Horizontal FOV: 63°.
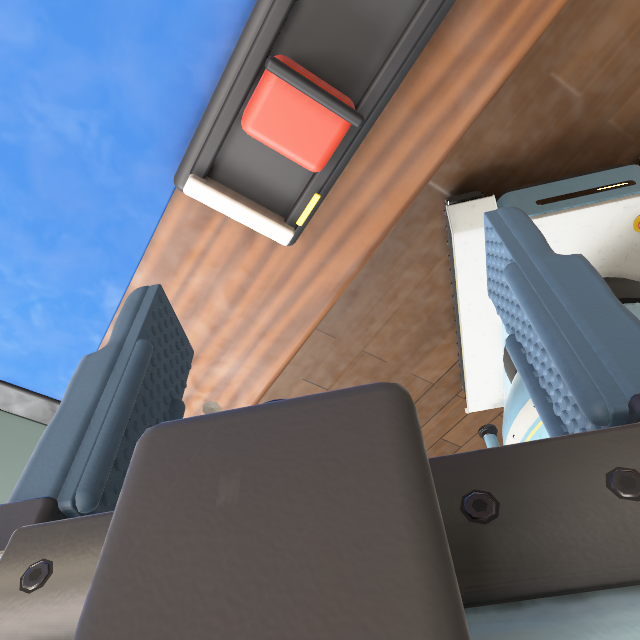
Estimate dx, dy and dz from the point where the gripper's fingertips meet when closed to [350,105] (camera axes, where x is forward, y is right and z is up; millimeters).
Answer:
(180, 18, 129)

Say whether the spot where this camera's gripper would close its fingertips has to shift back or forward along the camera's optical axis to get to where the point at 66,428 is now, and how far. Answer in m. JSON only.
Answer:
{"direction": "back", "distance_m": 0.047}

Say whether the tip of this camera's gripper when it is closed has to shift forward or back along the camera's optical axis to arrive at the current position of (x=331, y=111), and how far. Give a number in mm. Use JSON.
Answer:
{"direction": "forward", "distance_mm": 171}

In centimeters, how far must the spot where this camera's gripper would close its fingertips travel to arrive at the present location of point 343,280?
33.4

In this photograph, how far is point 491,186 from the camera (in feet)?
4.011

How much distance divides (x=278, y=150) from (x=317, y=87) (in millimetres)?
50

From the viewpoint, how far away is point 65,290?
0.483m

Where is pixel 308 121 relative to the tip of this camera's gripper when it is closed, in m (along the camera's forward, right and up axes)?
(0.179, -0.009, 0.118)

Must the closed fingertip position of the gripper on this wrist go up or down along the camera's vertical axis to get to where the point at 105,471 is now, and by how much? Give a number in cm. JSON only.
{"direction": "down", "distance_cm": 4.0}

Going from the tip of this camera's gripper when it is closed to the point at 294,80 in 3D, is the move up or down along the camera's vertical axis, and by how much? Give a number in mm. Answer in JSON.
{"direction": "up", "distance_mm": 135}

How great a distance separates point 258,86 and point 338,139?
6.0 centimetres

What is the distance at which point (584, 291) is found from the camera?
10.7 cm

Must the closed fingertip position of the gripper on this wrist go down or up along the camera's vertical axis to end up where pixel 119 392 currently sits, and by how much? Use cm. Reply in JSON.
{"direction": "down", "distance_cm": 2.6}

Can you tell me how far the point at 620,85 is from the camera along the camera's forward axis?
3.594ft

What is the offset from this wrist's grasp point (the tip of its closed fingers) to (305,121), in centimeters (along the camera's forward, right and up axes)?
(17.9, -1.1, 11.8)

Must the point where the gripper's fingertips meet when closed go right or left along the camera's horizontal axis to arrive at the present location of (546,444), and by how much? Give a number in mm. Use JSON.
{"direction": "right", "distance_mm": 28}

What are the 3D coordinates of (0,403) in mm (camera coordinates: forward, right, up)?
(563, -344, -90)

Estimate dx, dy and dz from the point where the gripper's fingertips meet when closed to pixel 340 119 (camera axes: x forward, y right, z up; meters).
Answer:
(0.179, 0.011, 0.120)

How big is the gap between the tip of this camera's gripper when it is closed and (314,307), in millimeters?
350

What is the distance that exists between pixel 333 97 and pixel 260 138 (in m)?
0.055
